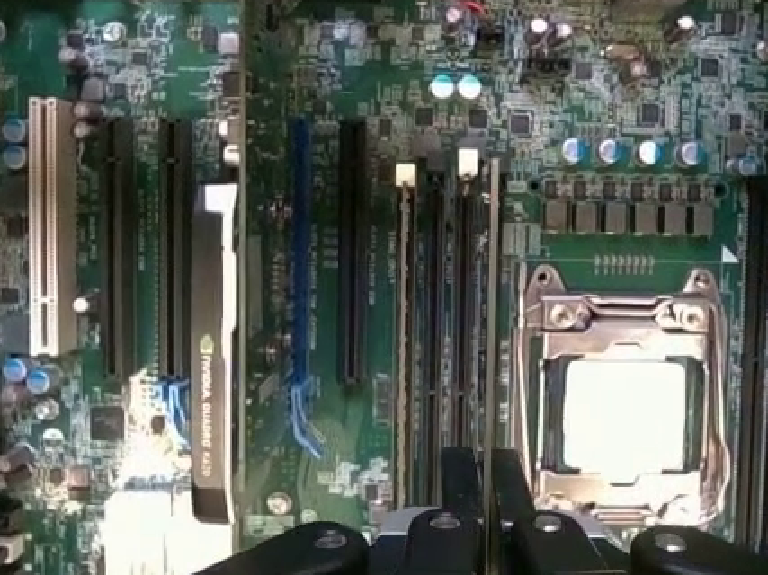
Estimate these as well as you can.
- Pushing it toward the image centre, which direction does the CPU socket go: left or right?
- left
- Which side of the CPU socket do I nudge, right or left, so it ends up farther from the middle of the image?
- left
